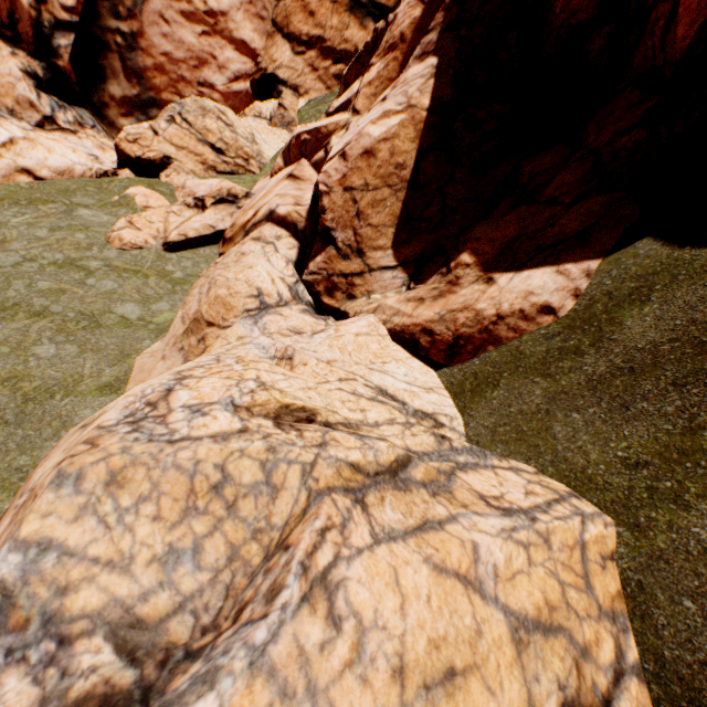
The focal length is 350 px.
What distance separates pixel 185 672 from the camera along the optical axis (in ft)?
11.0

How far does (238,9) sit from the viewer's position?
101ft

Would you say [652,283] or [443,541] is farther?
[652,283]

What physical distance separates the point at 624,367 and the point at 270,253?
11746mm

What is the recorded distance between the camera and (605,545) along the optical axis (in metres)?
5.56

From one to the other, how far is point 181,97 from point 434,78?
29.0m

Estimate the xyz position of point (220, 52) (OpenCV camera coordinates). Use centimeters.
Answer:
(-1169, -2644, 3105)

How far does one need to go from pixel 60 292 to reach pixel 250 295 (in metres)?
8.93

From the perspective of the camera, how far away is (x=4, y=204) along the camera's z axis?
750 inches

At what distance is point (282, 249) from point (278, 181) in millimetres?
5396

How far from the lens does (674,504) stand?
5.39 meters

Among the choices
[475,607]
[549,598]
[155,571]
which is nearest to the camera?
[155,571]

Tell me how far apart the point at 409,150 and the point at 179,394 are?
10.9 metres

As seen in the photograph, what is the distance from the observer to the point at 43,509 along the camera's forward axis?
3.99 m

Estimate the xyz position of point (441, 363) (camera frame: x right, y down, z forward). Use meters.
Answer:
(2.43, 0.29, 9.79)

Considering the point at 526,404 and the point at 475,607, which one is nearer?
the point at 475,607

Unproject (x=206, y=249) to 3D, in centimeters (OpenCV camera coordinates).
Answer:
(-744, -526, 1783)

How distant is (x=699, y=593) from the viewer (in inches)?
187

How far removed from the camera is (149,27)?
2839 centimetres

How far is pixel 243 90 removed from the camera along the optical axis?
32812 millimetres

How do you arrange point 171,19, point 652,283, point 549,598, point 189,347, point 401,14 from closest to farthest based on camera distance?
point 549,598
point 652,283
point 189,347
point 401,14
point 171,19

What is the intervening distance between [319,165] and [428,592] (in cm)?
1838

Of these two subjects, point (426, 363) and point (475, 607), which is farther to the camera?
point (426, 363)
